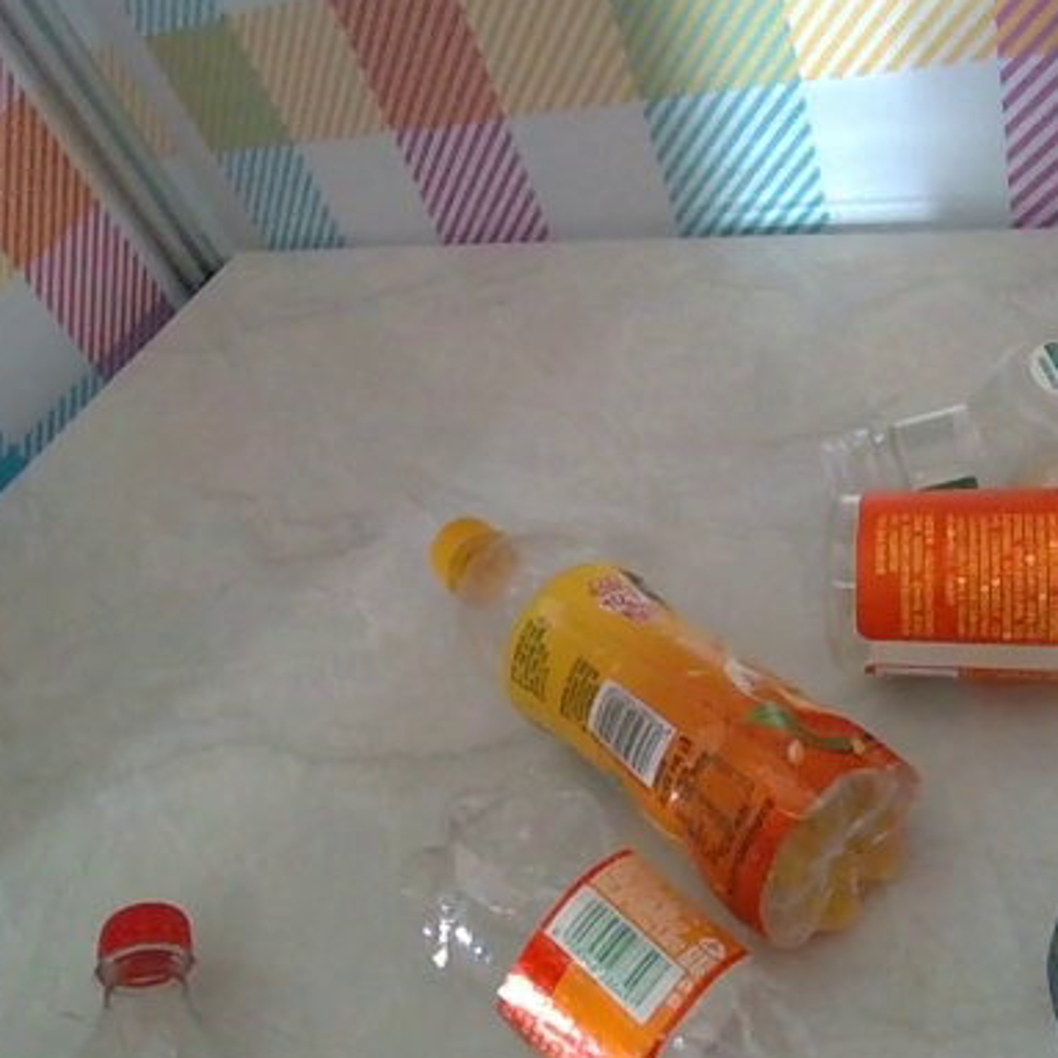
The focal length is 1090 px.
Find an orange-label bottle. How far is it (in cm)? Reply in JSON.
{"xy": [982, 584], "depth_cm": 30.8}
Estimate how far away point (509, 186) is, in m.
0.647
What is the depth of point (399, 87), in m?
0.633
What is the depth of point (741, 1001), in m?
0.257
